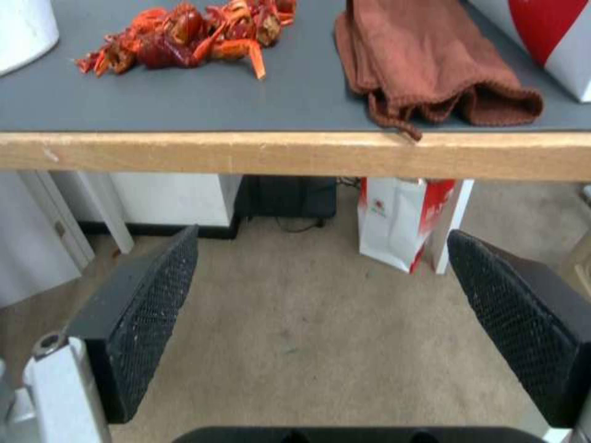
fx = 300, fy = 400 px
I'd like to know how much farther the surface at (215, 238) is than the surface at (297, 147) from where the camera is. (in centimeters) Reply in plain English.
Around 100.1 cm, I think.

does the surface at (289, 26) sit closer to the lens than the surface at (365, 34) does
No

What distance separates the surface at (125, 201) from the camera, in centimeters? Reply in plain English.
It's 119.3 cm away.

